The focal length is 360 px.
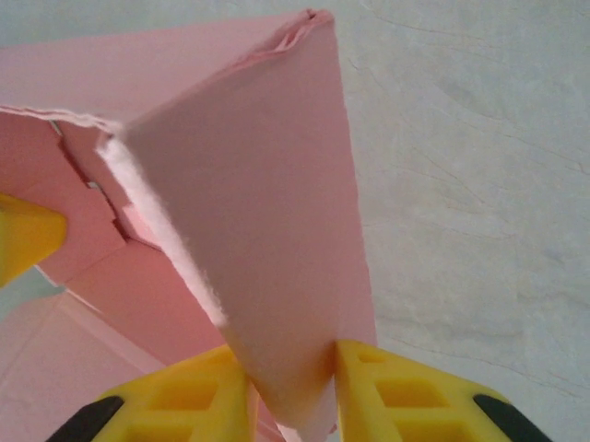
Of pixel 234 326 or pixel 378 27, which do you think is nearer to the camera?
pixel 234 326

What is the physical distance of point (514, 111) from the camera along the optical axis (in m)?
0.24

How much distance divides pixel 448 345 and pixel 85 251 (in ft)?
0.69

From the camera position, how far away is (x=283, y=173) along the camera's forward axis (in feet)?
0.21

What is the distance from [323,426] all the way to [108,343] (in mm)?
106

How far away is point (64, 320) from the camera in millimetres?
167

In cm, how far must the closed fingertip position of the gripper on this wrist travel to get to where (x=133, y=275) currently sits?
11.5

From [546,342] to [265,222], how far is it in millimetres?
235

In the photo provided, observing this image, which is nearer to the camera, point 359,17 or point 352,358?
point 352,358

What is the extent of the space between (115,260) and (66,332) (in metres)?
0.04

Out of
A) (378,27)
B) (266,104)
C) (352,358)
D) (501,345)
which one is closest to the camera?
(266,104)

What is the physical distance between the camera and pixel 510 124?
9.24 inches

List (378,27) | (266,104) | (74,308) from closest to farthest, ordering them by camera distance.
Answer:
(266,104) → (74,308) → (378,27)

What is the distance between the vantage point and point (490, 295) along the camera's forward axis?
0.22 meters

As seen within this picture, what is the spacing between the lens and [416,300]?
22.2 cm

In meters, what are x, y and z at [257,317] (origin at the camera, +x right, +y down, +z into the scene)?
(-0.006, 0.018, 0.068)

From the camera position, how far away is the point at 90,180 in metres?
0.17

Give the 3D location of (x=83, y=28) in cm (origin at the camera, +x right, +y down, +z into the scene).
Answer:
(-14.3, -13.4, 24.7)

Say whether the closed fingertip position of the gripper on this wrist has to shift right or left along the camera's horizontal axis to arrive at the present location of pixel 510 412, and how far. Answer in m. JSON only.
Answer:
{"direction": "right", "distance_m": 0.034}

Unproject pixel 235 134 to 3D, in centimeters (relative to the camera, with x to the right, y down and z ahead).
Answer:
(-0.8, -1.3, 5.4)

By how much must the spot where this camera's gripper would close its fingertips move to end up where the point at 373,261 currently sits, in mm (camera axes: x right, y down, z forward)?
(50, -11, 133)

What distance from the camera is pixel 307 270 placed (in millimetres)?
76

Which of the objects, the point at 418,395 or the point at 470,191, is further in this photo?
the point at 470,191

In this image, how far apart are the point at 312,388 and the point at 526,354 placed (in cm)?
19.2

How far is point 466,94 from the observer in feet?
0.78

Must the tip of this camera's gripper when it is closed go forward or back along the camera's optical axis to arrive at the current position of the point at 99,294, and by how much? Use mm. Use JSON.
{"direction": "forward", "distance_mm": 78}

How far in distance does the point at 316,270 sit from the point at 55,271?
0.15 meters
